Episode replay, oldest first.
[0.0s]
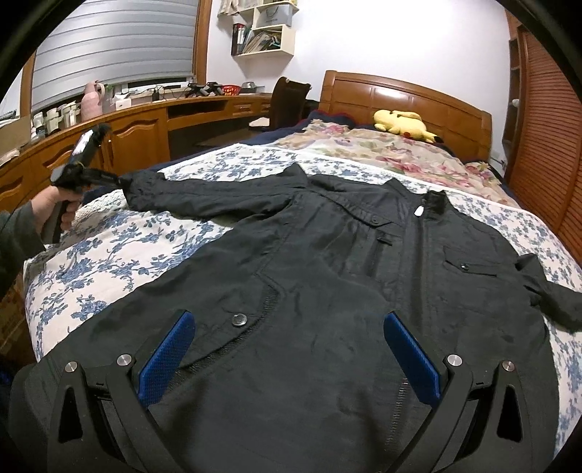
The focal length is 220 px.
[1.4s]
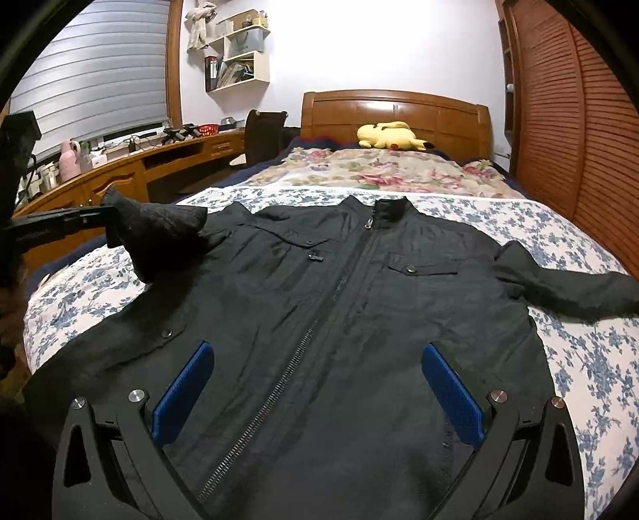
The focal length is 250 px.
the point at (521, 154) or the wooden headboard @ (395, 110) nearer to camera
the point at (521, 154)
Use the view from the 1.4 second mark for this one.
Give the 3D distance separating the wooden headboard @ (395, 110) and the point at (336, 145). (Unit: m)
0.55 m
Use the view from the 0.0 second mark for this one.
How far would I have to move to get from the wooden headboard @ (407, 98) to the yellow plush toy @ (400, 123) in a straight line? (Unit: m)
0.30 m
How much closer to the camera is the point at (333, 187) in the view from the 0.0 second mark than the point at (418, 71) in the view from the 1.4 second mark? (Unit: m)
0.96 m
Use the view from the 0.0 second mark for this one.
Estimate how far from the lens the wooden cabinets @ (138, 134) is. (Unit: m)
0.90 m
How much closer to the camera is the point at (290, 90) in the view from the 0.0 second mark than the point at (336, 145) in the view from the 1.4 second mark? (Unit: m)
0.53 m
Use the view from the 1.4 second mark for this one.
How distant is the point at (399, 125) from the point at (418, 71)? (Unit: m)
0.53 m
